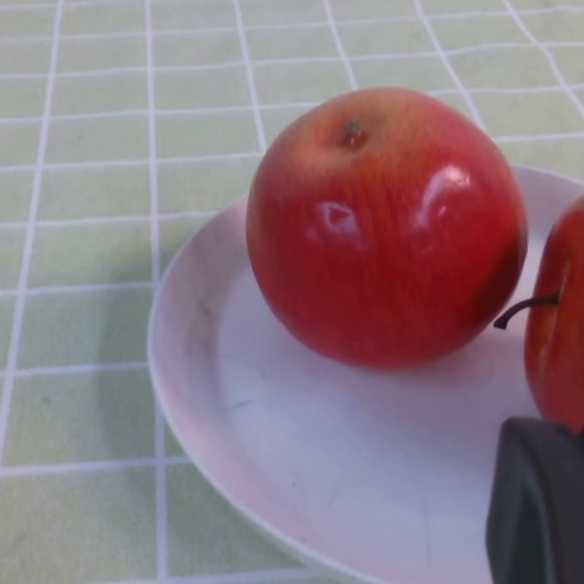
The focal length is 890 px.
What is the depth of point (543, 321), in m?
0.23
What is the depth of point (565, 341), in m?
0.22
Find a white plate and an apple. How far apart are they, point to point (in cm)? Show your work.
White plate: pixel (361, 468), depth ~ 25.5 cm
Apple: pixel (387, 220), depth ~ 22.7 cm
Difference in the image plane ~ 6.8 cm
Depth difference = 25.5 - 22.7 = 2.8 cm
Distance = sqrt(difference in the image plane**2 + depth difference**2) = sqrt(6.8**2 + 2.8**2) = 7.4 cm
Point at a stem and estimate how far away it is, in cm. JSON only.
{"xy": [503, 320], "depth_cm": 26.0}
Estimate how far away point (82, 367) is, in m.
0.29
